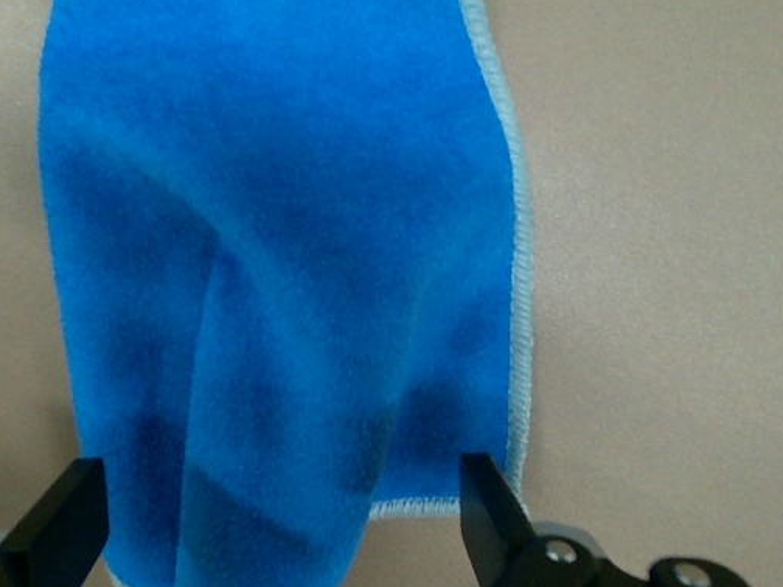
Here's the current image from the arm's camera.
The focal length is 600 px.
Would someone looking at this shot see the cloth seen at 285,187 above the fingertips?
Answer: yes
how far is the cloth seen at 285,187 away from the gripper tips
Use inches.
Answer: approx. 3.0 in
